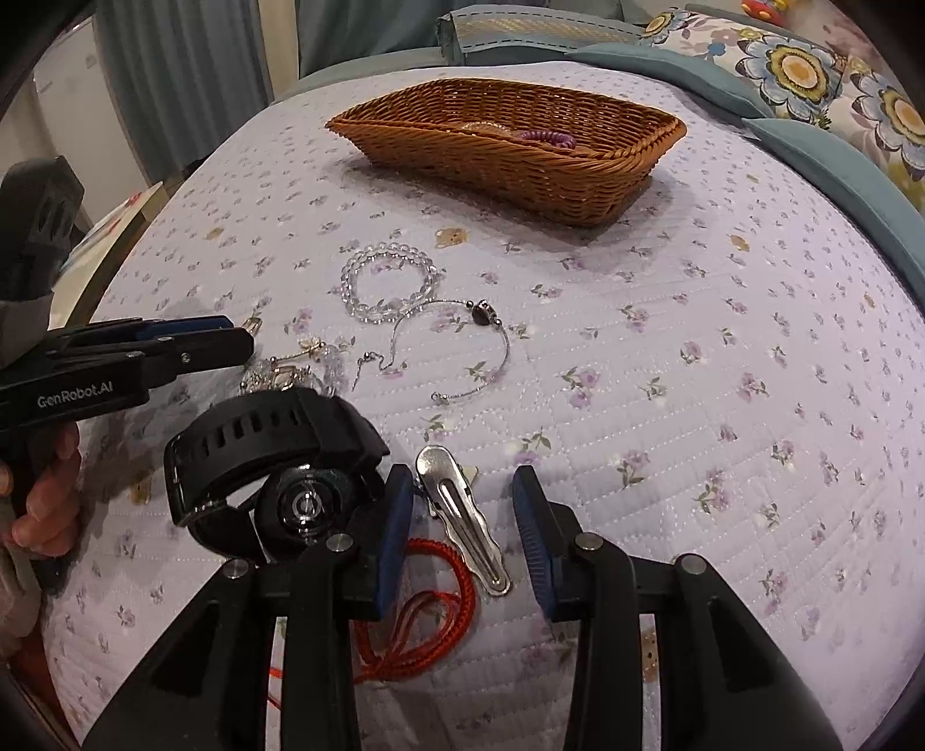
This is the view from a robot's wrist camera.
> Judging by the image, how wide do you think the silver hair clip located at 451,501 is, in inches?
0.5
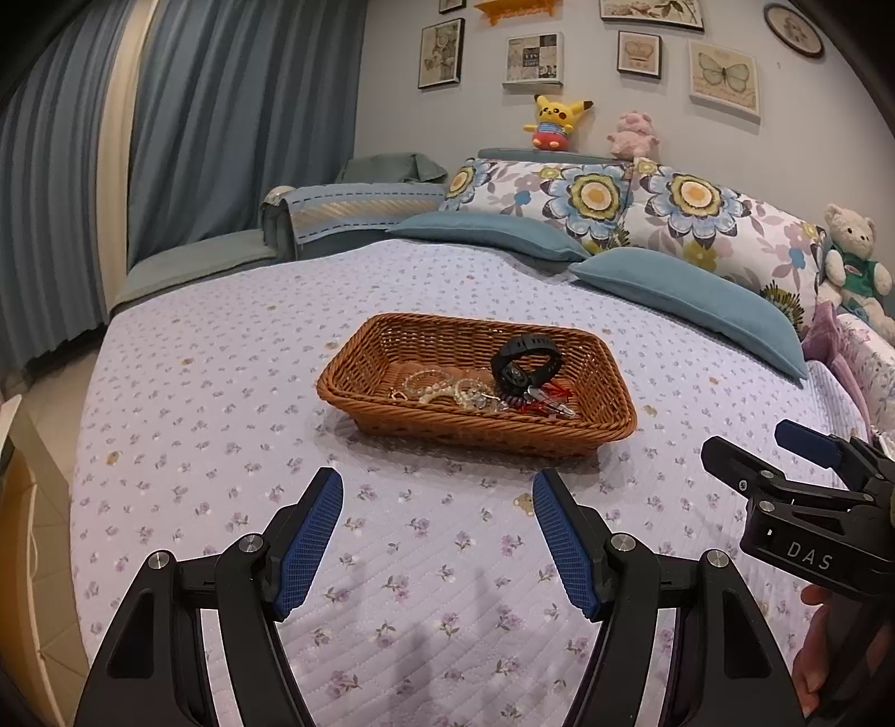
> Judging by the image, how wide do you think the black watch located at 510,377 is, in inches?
2.7
